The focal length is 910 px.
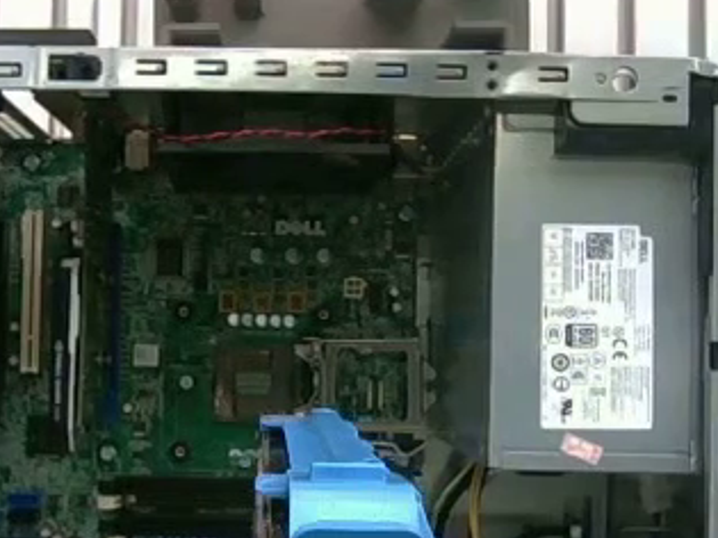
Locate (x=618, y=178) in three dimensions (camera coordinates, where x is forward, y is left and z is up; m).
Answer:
(0.358, -0.098, 0.034)

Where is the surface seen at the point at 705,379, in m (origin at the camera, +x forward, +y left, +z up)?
(0.347, -0.128, -0.042)

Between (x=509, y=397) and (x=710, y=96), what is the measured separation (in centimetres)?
13.5

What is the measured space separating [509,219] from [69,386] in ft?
0.682

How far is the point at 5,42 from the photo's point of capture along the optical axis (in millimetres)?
351

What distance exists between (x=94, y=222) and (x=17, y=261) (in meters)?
0.071

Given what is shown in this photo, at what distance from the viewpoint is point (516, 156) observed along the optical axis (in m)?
0.356

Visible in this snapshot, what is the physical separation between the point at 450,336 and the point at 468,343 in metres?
0.044

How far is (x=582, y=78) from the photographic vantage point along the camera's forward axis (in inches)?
13.65

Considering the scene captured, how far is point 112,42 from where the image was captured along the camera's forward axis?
0.509 meters

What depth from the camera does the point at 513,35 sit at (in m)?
0.519

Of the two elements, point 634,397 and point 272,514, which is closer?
point 272,514

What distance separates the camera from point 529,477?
1.629 ft

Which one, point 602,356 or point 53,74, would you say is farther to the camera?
point 602,356

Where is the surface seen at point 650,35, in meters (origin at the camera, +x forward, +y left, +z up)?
(0.533, -0.163, 0.131)

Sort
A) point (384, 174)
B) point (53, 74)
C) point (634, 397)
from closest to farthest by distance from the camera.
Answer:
point (53, 74) < point (634, 397) < point (384, 174)

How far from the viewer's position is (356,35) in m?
0.513

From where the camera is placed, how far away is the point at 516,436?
34.6 cm

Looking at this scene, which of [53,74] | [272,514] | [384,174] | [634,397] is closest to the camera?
[272,514]

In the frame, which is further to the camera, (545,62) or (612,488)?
(612,488)

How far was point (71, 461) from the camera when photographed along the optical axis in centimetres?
46.8

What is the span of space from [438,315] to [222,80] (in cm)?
18.8

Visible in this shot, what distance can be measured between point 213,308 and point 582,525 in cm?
23.2
